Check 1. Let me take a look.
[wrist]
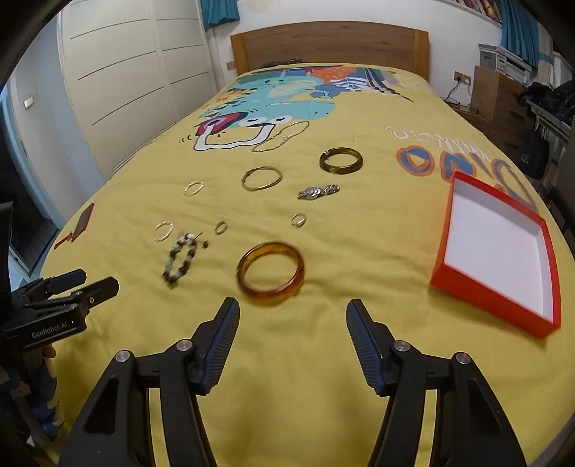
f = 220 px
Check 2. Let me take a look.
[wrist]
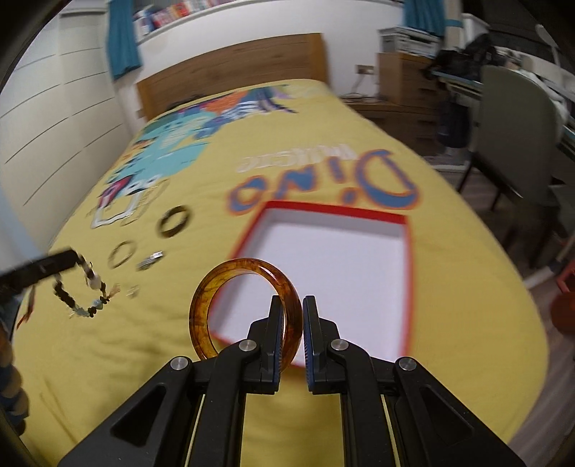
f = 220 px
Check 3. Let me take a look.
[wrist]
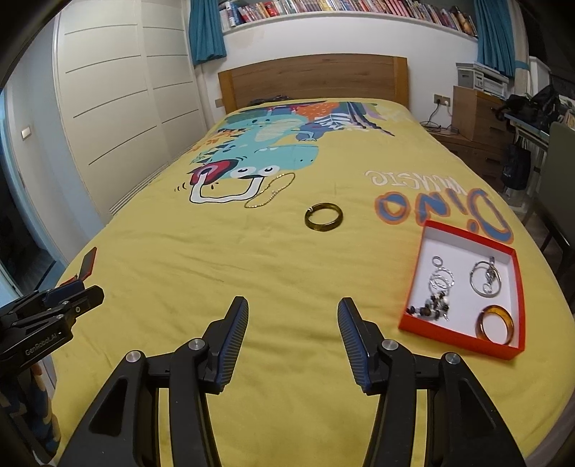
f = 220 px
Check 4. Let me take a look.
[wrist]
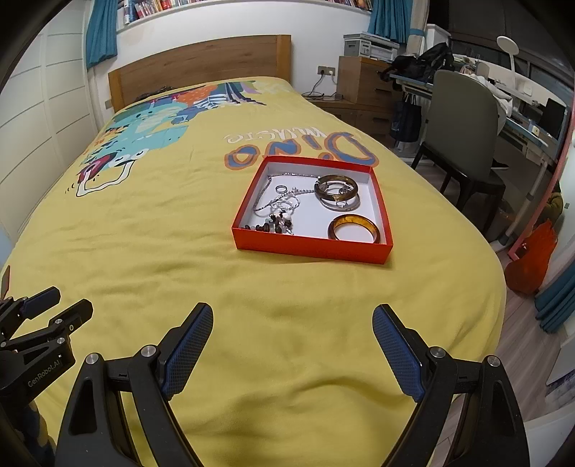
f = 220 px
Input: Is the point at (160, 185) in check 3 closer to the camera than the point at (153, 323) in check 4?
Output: No.
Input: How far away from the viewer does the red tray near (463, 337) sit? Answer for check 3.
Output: 7 in.
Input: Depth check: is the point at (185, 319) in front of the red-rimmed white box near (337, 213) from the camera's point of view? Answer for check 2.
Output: Yes.
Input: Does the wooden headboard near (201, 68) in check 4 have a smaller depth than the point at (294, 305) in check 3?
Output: No.
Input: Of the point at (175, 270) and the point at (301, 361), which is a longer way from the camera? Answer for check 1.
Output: The point at (175, 270).
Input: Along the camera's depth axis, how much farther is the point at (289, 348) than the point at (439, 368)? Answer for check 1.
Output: 5 in.
